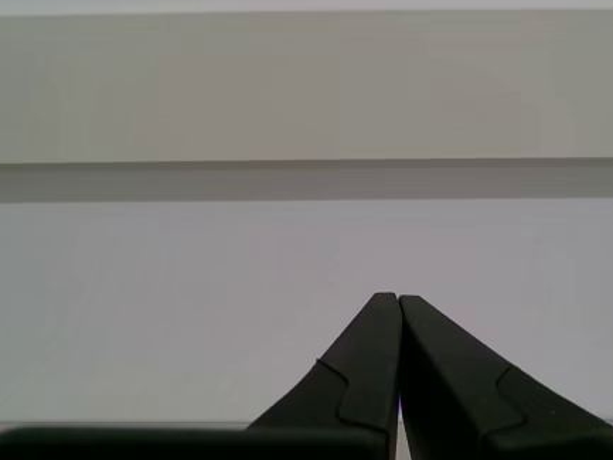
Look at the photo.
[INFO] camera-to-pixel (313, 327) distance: 574 mm
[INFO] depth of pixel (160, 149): 497 mm
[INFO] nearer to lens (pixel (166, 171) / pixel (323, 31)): Pixel (323, 31)
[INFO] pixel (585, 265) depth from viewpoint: 529 mm
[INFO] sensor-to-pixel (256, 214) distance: 541 mm
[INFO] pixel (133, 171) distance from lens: 538 mm
